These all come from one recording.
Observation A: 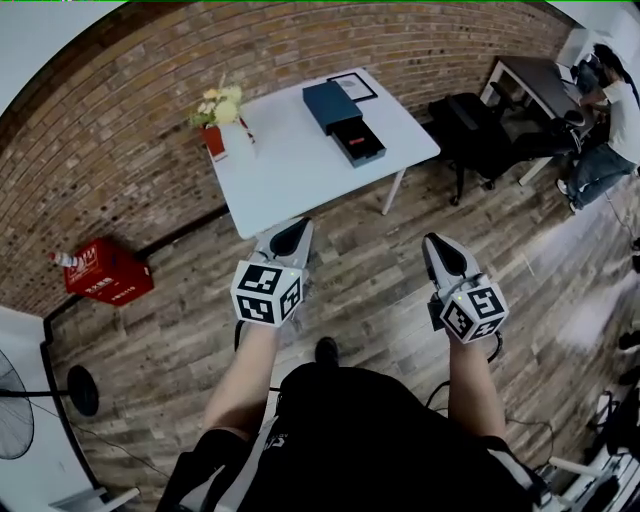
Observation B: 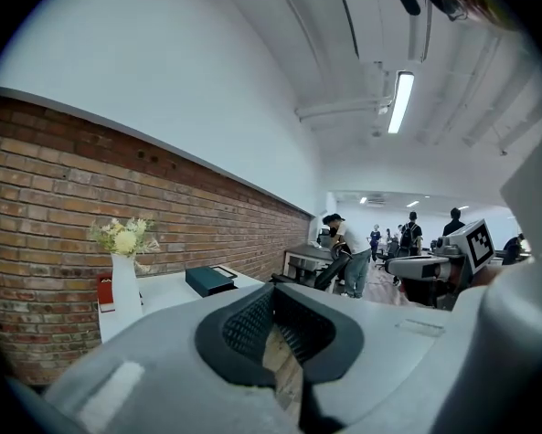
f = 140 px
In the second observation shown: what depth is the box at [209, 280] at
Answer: 60.2 centimeters.
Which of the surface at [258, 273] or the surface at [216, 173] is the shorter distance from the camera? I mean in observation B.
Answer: The surface at [216, 173].
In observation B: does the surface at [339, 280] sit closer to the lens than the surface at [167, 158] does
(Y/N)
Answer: N.
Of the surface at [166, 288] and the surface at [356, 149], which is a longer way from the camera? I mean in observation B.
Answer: The surface at [356, 149].
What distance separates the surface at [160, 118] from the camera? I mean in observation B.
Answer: 45.0 centimeters.
